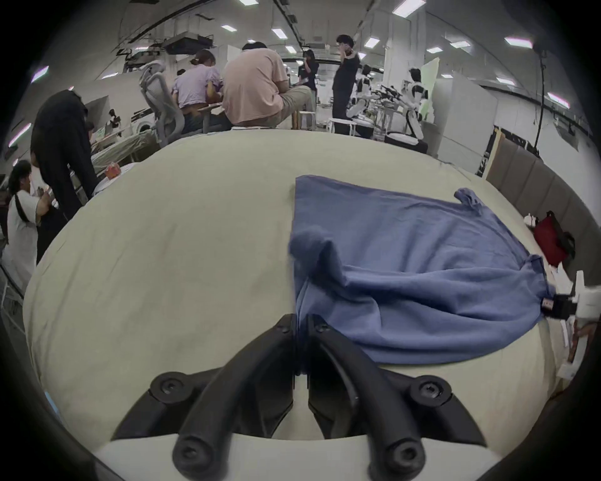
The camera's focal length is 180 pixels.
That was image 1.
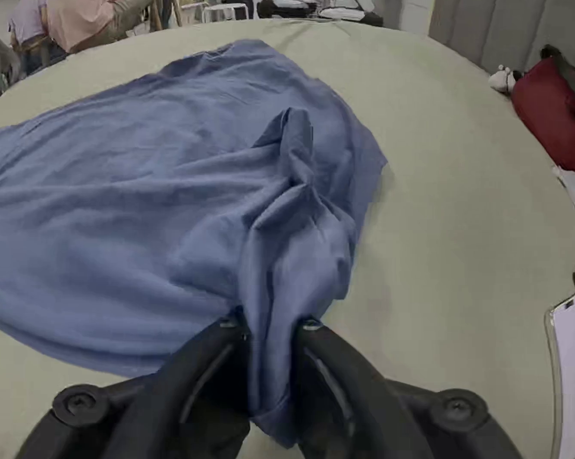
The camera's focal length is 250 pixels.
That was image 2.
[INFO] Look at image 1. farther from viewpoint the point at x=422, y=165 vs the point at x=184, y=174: The point at x=422, y=165
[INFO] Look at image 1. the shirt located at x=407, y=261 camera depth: 0.188 metres
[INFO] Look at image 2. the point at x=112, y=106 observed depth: 0.228 metres
